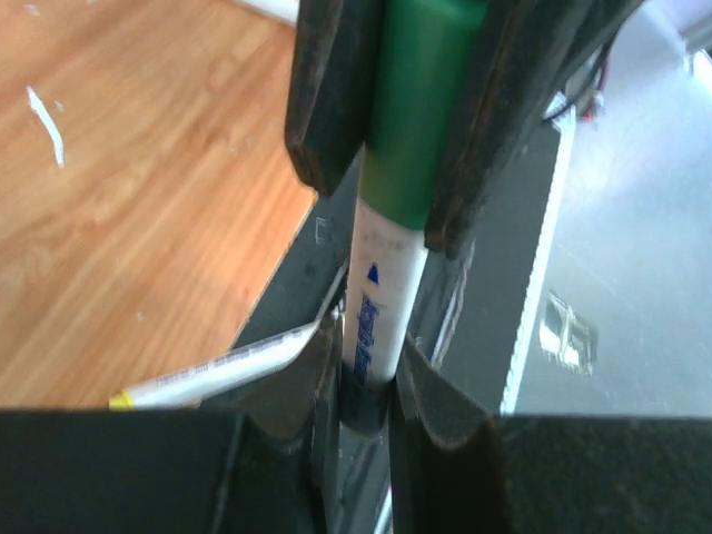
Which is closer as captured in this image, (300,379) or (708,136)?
(300,379)

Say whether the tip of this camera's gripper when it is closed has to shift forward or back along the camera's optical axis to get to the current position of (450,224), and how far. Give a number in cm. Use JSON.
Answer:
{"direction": "back", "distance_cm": 9.4}

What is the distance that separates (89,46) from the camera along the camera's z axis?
8.45 inches

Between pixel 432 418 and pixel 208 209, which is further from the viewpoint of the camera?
pixel 208 209

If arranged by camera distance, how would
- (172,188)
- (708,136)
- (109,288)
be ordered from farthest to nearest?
(708,136) → (172,188) → (109,288)

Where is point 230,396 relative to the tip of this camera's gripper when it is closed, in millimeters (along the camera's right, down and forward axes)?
(-56, 34, 52)

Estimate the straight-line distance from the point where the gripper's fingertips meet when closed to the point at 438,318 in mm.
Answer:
130

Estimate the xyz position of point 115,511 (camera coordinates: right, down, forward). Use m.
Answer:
(-0.015, 0.016, 0.031)

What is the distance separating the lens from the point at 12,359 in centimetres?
16.9

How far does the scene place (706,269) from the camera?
0.474 metres

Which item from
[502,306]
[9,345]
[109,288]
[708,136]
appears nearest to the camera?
[9,345]

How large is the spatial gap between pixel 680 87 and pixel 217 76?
0.588 metres

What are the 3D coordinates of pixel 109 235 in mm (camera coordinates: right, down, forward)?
(-100, -13, 197)

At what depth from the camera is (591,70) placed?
1.462 feet

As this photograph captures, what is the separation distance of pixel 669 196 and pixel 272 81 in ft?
1.376

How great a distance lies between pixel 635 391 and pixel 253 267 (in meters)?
0.300

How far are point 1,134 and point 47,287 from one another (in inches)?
2.49

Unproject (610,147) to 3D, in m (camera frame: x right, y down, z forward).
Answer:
(0.236, -0.111, 0.437)

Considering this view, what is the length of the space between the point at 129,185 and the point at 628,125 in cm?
46.4

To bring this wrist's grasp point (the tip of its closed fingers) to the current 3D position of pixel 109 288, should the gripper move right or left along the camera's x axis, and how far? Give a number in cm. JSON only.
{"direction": "left", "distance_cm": 10.1}

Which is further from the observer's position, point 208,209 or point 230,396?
point 208,209

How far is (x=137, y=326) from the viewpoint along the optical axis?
0.630ft

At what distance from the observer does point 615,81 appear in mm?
483

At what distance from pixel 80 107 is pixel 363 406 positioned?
0.588 feet

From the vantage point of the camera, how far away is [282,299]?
9.03 inches

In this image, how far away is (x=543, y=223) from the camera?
34.7 cm

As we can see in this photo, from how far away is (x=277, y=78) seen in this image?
0.263 meters
